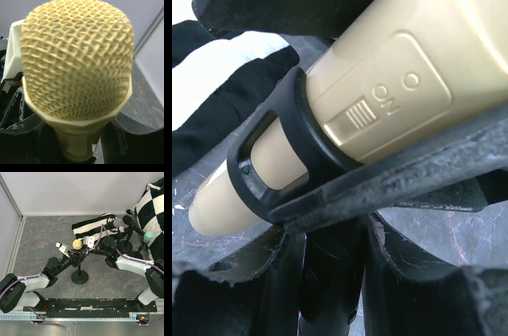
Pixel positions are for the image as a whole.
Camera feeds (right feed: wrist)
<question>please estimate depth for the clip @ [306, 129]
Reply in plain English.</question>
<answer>Seen from the camera, the clip @ [306, 129] lies at a depth of 7.6 cm.</answer>
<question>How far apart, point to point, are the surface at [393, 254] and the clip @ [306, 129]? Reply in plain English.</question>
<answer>Measured in 3D, the distance from the surface at [393, 254] to the clip @ [306, 129] is 4.0 cm.</answer>
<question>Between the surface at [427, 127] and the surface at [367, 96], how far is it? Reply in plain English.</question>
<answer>The 3D distance between the surface at [367, 96] and the surface at [427, 127] comes to 1.5 cm.</answer>
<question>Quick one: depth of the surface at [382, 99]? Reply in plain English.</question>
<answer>The surface at [382, 99] appears at a camera distance of 6.8 cm.</answer>
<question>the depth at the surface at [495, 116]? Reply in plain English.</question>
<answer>The distance between the lens and the surface at [495, 116] is 4.8 cm.</answer>
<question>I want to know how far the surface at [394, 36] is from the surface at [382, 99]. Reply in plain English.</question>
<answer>Measured point to point, the surface at [394, 36] and the surface at [382, 99] are 1.3 cm apart.</answer>
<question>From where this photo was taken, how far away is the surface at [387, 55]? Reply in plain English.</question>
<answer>The surface at [387, 55] sits 6.3 cm from the camera.</answer>
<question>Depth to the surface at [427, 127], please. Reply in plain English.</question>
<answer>The surface at [427, 127] is at a depth of 6.5 cm.</answer>
